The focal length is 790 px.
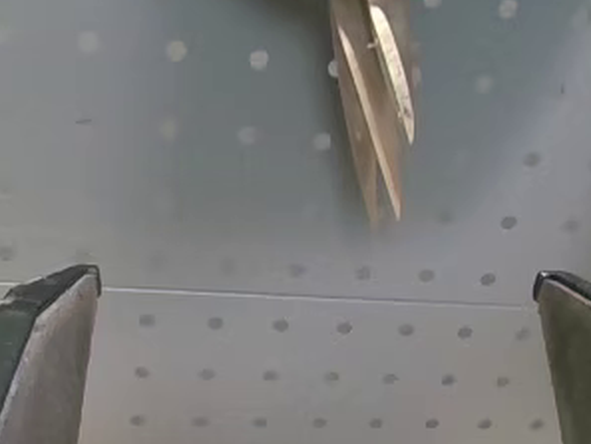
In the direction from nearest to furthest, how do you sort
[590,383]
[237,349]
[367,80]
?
[590,383]
[367,80]
[237,349]

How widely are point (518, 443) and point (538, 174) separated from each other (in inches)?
5.13

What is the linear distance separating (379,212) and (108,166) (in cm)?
8.8

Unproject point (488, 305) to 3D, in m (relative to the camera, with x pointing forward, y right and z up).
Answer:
(0.295, 0.072, -0.031)

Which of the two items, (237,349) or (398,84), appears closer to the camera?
(398,84)

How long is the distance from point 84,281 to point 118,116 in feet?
0.395

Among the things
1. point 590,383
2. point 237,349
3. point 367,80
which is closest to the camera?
point 590,383

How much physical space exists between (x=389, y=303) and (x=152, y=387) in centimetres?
9.2

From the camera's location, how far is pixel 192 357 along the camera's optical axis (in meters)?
0.280

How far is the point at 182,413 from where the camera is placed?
0.960 ft

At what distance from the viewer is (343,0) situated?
0.205 m

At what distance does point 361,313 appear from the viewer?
11.21 inches

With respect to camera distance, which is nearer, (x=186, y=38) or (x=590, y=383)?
(x=590, y=383)

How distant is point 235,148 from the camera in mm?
243

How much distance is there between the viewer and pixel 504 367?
0.313 metres

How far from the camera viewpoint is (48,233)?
24.5 centimetres

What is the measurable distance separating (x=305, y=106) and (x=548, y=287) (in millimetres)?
135

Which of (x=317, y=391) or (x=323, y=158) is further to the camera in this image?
(x=317, y=391)

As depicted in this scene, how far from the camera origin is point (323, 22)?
0.751ft

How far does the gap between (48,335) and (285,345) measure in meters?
0.189

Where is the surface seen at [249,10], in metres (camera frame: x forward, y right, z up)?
(0.223, -0.013, 0.060)

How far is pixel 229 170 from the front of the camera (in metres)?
0.246

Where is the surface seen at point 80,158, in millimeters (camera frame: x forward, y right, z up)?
(235, -65, 19)
